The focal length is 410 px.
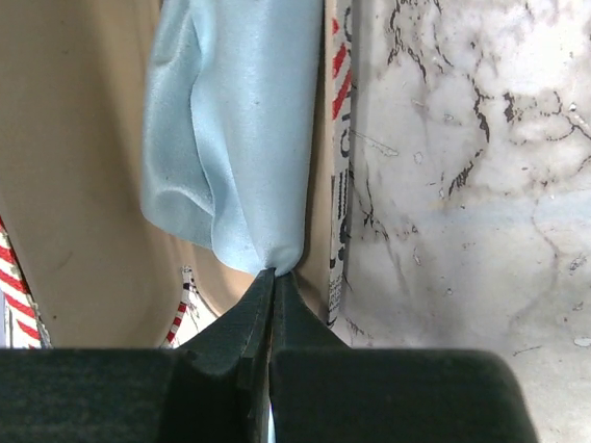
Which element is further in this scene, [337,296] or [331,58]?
[337,296]

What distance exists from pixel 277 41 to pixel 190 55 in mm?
35

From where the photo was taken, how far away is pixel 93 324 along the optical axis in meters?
0.126

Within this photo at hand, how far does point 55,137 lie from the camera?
111 millimetres

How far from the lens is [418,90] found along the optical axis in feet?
0.363

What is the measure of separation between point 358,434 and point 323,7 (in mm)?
99

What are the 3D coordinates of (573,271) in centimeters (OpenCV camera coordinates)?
(7.0, 1.3, 10.2)

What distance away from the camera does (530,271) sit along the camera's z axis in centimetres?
10.7

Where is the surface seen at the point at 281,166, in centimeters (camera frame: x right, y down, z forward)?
(-0.4, -1.6, 11.7)

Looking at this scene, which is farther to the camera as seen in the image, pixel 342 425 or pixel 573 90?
pixel 573 90

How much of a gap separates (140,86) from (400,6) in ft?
0.283

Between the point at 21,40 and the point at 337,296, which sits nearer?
the point at 21,40

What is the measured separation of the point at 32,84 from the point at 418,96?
100 millimetres

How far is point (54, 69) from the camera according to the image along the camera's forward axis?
0.359 feet

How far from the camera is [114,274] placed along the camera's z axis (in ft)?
0.448

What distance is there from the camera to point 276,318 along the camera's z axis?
0.100 meters

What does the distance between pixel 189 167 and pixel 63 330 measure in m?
0.062

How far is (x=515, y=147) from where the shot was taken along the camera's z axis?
101mm

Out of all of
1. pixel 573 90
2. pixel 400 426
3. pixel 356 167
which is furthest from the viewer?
pixel 356 167

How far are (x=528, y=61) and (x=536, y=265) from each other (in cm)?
5.1

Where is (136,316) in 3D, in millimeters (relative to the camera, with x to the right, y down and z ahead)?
(-58, 35, 148)

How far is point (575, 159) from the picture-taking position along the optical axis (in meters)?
0.095

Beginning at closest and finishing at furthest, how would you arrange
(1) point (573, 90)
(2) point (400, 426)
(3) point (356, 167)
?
(2) point (400, 426)
(1) point (573, 90)
(3) point (356, 167)
